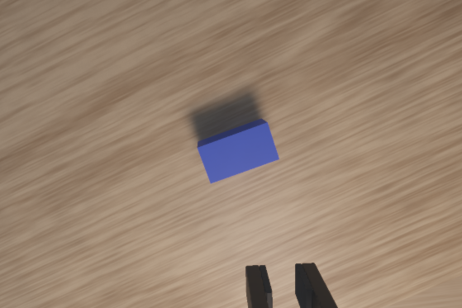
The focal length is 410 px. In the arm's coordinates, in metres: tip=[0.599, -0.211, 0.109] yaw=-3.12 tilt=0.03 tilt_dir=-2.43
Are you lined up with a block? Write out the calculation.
Block: at (237, 150)
Spot straight below the gripper: (239, 170)
Error right in the picture: about -0.001 m
Error up in the picture: about 0.017 m
Picture right, in the arm's axes = (cos(yaw), sin(yaw)) = (cos(-3.12), sin(-3.12)) = (-1.000, -0.022)
Picture up, in the arm's axes = (-sin(yaw), cos(yaw)) = (0.022, -1.000)
Move = error right * picture right + error up * picture up = -0.001 * (-1.000, -0.022) + 0.017 * (0.022, -1.000) = (0.001, -0.017) m
Goal = tip + move = (0.599, -0.211) + (0.001, -0.017) = (0.600, -0.228) m
Length of the move = sqrt(0.001^2 + (-0.017)^2) = 0.017 m
Lined up (within 0.02 m)? 0.017 < 0.02, so yes
